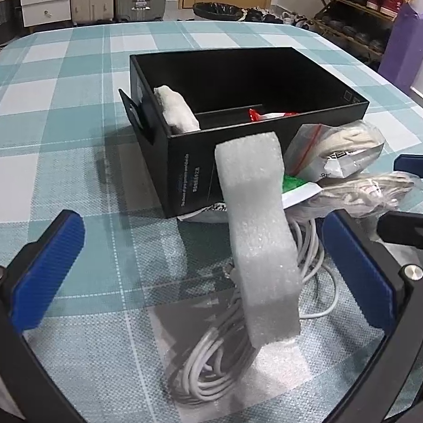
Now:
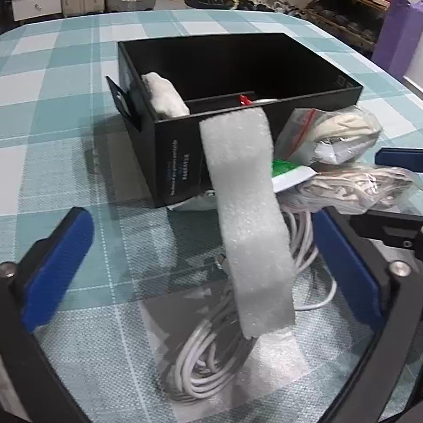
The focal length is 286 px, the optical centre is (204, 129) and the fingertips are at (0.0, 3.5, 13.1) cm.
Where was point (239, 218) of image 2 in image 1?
[251, 236]
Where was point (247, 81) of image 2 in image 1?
[256, 94]
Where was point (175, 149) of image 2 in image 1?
[186, 162]
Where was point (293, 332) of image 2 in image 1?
[297, 339]
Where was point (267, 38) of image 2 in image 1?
[276, 52]
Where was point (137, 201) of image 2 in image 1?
[148, 211]
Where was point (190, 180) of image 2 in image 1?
[200, 192]
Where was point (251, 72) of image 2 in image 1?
[259, 85]
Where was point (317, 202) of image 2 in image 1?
[323, 210]
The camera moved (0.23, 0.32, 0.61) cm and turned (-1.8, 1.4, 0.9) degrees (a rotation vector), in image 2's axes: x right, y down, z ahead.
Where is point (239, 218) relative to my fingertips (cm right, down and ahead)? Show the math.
Match in image 1: (251, 236)
Lens distortion: small
With the camera's turn undone = (251, 236) rotated by (1.8, -1.4, -0.9) degrees = (245, 225)
Shift in y = 225 − 218 = 7 px, too small to triangulate
Depth by eye ≈ 9.6 cm
Right of the camera ≈ 1.2 cm
Down from the camera ≈ 3.2 cm
From the fingertips = (right, down, depth) − fingertips = (1.2, 3.2, 9.6) − (0.0, 3.5, 13.1) = (1.2, -0.3, -3.5) cm
Between the fingers? maybe
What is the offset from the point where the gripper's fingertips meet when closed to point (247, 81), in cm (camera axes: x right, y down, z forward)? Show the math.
Match in image 1: (256, 94)
Lens distortion: small
With the camera's turn undone = (256, 94) rotated by (1.8, -1.4, -0.9) degrees = (248, 84)
Shift in y = 84 − 81 = 3 px, too small to triangulate
Depth by eye ≈ 30.3 cm
Right of the camera = (x − centre x) × depth ÷ focal length = (247 − 204) × 30.3 ÷ 286 = 4.6 cm
Down from the camera = (y − centre y) × depth ÷ focal length = (81 − 129) × 30.3 ÷ 286 = -5.1 cm
From the fingertips = (right, down, depth) − fingertips = (4.6, -5.1, 30.3) − (0.0, 3.5, 13.1) = (4.6, -8.6, 17.2) cm
Between the fingers? no
